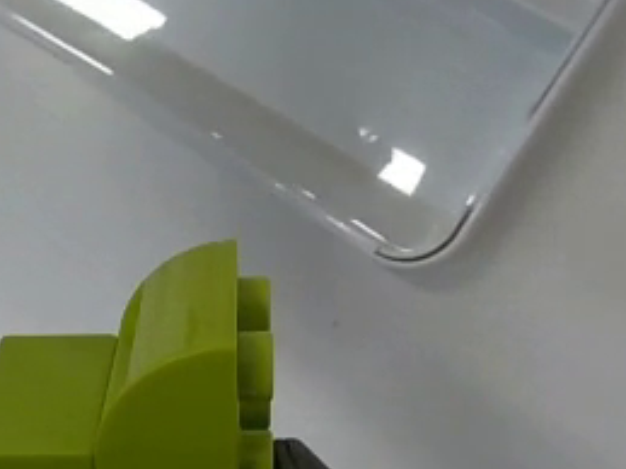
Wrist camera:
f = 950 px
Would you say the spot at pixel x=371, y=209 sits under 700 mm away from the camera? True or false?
True.

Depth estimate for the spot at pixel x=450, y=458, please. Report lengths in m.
0.319 m.

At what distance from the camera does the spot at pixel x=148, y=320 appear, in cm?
12.5 cm.

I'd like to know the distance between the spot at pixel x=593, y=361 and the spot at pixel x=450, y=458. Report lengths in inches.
2.1 in.

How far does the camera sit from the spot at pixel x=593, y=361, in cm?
31.2 cm.

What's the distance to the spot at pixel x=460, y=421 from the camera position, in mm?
318 mm.

